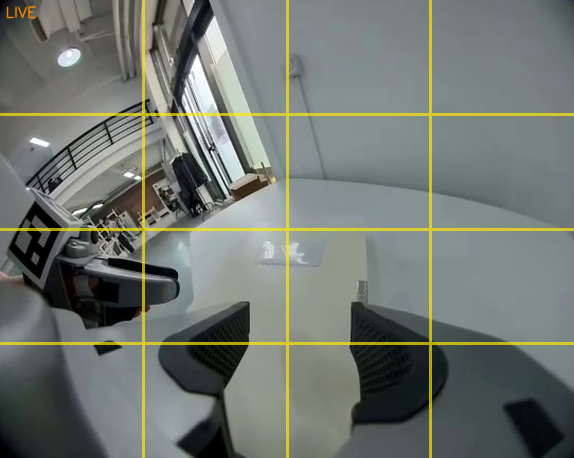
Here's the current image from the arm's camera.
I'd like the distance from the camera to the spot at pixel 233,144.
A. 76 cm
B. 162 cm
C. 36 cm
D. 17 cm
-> B.
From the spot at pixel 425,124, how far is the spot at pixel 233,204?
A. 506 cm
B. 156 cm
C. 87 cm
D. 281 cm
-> C.
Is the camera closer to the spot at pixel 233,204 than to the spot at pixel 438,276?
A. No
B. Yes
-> A.
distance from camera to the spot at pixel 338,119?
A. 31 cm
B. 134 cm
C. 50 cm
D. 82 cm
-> C.
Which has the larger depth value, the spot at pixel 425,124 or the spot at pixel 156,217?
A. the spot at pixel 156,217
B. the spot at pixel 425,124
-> A.
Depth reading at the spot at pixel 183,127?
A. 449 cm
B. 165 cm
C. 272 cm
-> C.
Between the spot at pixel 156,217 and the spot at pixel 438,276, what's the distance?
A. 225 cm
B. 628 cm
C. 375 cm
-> B.
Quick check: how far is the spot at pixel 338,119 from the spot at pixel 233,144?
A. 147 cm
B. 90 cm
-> A.
